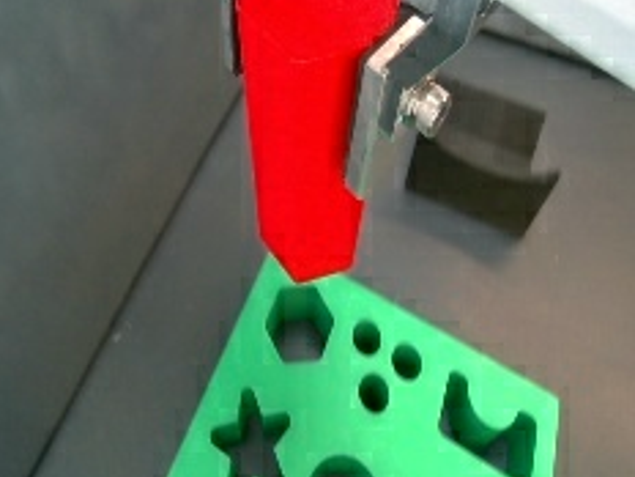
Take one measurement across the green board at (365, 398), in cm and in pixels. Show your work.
Actual size ≈ 25.1 cm
Endpoints: (203, 398), (554, 398)
Size in the image = 554 − 203 = 351 px
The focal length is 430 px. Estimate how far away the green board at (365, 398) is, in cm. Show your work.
Distance from the camera = focal length × actual size / size in the image = 430 × 25.1 / 351 = 30.7 cm
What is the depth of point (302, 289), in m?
0.351
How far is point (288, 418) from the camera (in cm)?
30.6
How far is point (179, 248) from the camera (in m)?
0.424
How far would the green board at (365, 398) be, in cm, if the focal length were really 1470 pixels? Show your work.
Distance from the camera = focal length × actual size / size in the image = 1470 × 25.1 / 351 = 105.1 cm
